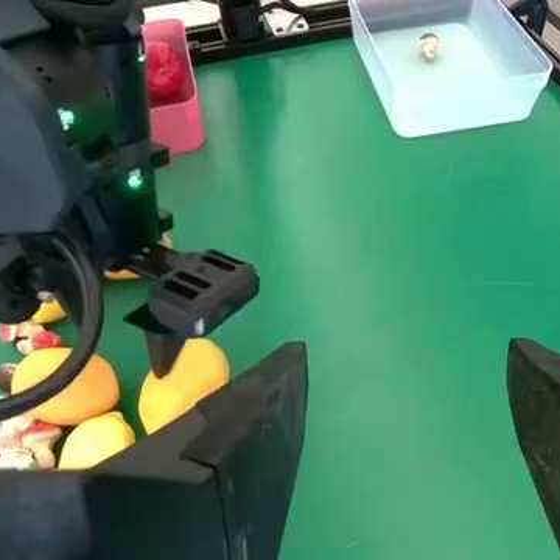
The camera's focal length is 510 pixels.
Question: If a pointer landed on the yellow lemon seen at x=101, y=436 when it was meant for the fruit seen at x=195, y=378, which direction would correct it, left or right? Return JSON.
Answer: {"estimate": "right"}

Question: If a hand at the photo's centre retreats from the yellow lemon, does it go right or left? Return JSON.
Answer: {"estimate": "right"}

Question: Would telling the robot to swing its gripper rightward in the camera frame send it away from it or toward it, with respect to the fruit seen at x=195, y=378? Return JSON.
Answer: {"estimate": "away from it"}

